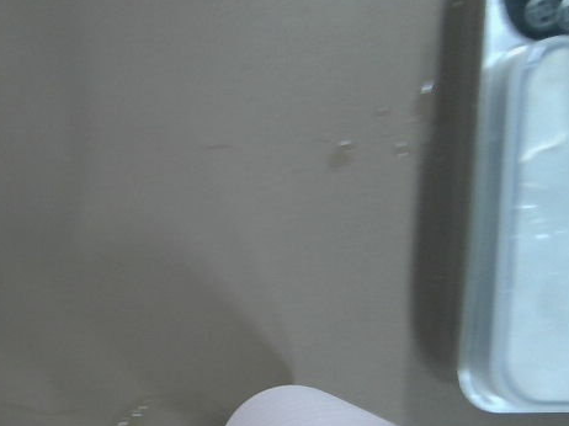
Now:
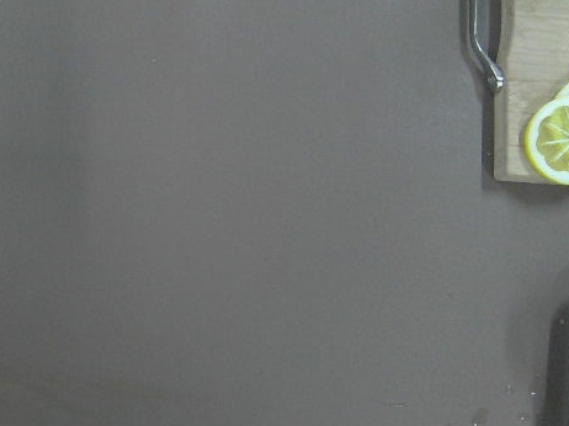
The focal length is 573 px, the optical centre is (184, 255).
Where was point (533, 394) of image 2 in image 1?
[418, 118]
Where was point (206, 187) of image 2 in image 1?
out of view
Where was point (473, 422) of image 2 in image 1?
[331, 165]
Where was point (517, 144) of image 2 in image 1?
out of view
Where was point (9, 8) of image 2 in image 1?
out of view
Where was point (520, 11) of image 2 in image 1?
out of view
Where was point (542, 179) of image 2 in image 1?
out of view
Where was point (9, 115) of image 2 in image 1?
out of view
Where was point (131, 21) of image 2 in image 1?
out of view
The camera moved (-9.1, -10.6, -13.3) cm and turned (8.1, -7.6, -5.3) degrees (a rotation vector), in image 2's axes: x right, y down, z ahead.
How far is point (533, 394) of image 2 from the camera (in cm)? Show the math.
Same point in image 1: (418, 118)
Lens distortion: small
Corrected for the turn = (418, 118) rotated by (-8.1, 7.6, 5.3) degrees = (515, 222)
Parallax in y = 222 − 394 = -172 px
Pixels from centre = 222 − 255 = -33 px
Depth = (focal length × move down − pixels from centre × move ahead) ÷ parallax = (573 × (-10.6) − (-33) × (-13.3)) ÷ (-172) = (-6073.8 − 438.9) ÷ (-172) = -6512.7 ÷ (-172) = 37.9 cm
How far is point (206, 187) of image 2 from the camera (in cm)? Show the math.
Same point in image 1: out of view, so can't triangulate
Depth ≈ 38.7 cm
